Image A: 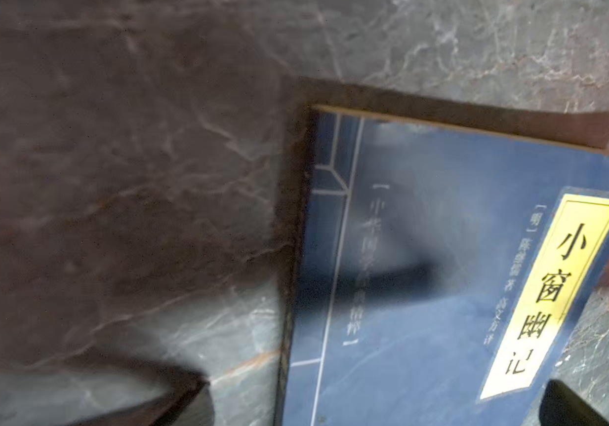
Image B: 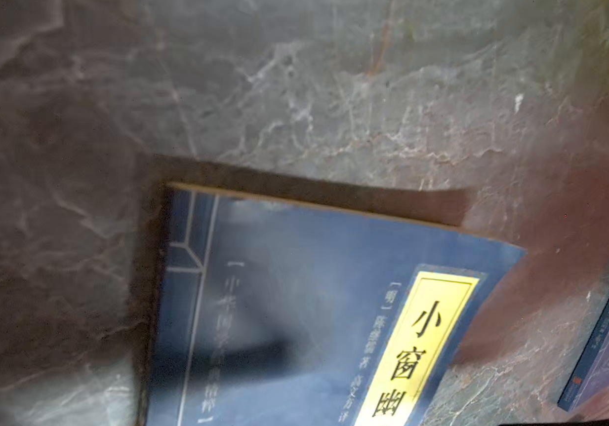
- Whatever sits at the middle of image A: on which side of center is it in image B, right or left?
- left
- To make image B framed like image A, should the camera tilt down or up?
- down
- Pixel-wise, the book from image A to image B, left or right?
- left
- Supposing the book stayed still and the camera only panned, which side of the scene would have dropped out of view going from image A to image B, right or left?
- left
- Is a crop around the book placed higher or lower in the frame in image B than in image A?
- lower
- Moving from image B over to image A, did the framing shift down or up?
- down
